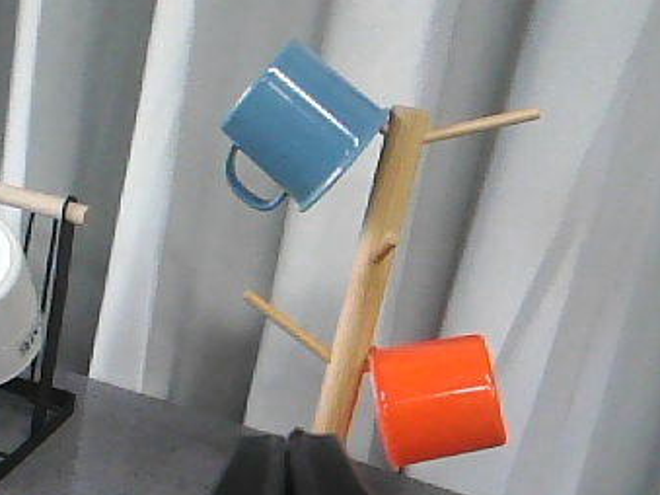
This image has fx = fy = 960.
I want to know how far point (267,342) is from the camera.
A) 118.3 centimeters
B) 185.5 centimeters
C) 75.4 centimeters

C

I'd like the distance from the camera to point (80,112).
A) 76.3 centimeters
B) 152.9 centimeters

A

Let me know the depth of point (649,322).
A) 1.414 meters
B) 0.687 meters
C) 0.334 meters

B

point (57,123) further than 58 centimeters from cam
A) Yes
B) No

A

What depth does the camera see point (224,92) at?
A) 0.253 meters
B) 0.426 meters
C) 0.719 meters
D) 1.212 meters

C

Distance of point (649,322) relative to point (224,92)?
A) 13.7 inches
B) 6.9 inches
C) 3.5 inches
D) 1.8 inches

A

